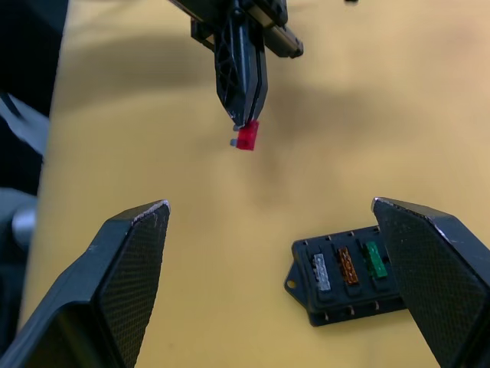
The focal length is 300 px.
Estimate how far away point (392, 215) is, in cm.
9.3
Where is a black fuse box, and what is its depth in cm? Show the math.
Pixel: (349, 279)
Endpoints: (332, 234), (349, 319)
Apparent span = sqrt((349 - 332)^2 + (319 - 234)^2) = 87 px
Real span: about 5.1 cm
Distance from the camera = focal length * real span / apparent span = 300 * 5.1 / 87 = 17.6 cm
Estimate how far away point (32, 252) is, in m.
0.21
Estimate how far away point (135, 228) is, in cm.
7.3
